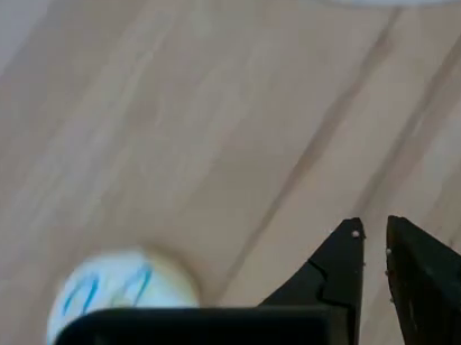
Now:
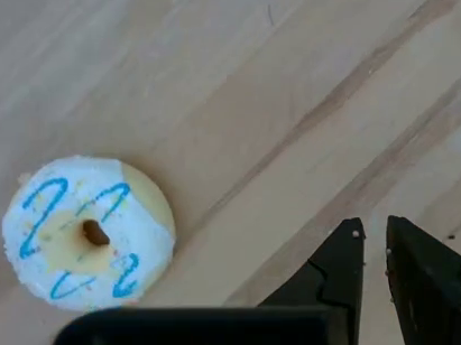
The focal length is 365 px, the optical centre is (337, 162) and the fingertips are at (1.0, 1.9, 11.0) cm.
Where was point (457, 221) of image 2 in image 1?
[452, 228]
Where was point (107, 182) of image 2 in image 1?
[132, 269]
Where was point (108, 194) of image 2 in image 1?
[134, 279]
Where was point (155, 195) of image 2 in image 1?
[175, 271]
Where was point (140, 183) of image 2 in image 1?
[161, 264]
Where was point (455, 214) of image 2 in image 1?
[449, 222]
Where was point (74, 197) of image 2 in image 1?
[106, 290]
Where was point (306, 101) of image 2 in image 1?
[288, 161]
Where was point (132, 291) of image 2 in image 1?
out of view
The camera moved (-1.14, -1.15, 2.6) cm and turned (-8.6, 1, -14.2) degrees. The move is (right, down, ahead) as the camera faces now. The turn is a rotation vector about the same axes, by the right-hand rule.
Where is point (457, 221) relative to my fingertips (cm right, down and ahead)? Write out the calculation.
In image 1: (452, 228)
Lens distortion: small
With the camera's turn undone = (452, 228) rotated by (8.6, -1, 14.2) degrees = (430, 197)
Parallax in x = 430 - 457 = -27 px
Pixels from centre = 430 - 337 = 93 px
Depth = (focal length × move right - pixels from centre × move ahead) / parallax = (365 × (-1.14) - 93 × 2.6) / (-27) = (-416.1 - 241.8) / (-27) = -657.9 / (-27) = 24.4 cm
Right of the camera = (x - centre x) × depth / focal length = (457 - 337) × 24.4 / 365 = 8.0 cm
Down from the camera = (y - centre y) × depth / focal length = (221 - 162) × 24.4 / 365 = 3.9 cm
Offset = (right, down, depth) - fingertips = (8.0, 3.9, 24.4) - (1.0, 1.9, 11.0) = (7.0, 2.0, 13.4) cm
Between the fingers? no
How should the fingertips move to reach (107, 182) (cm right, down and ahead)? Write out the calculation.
In image 1: (132, 269)
Lens distortion: small
With the camera's turn undone = (132, 269) rotated by (8.6, -1, 14.2) degrees = (115, 160)
Parallax in y = 160 - 182 = -22 px
Pixels from centre = 160 - 162 = -2 px
Depth = (focal length × move down - pixels from centre × move ahead) / parallax = (365 × (-1.15) - (-2) × 2.6) / (-22) = (-419.75 - (-5.2)) / (-22) = -414.55 / (-22) = 18.8 cm
Right of the camera ≈ -12.0 cm
Down from the camera ≈ 1.0 cm
Offset = (right, down, depth) - fingertips = (-12.0, 1.0, 18.8) - (1.0, 1.9, 11.0) = (-13.0, -0.9, 7.8) cm
Between the fingers? no
